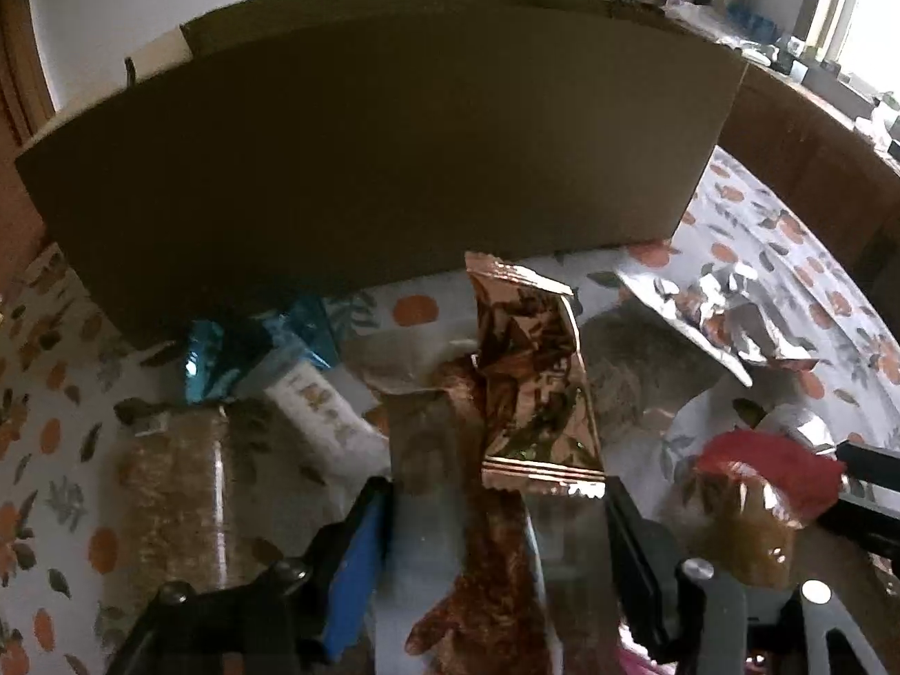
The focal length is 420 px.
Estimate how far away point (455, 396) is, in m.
0.11
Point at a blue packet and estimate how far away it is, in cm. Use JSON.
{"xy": [258, 347], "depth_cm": 15.5}
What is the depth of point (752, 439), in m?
0.14
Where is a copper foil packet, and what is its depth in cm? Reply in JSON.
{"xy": [534, 389], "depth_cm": 11.0}
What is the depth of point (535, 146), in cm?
15.1
